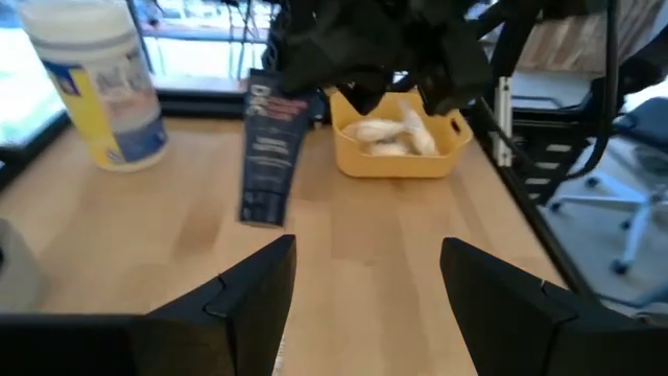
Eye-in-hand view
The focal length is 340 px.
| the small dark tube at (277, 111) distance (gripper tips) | 0.13 meters |
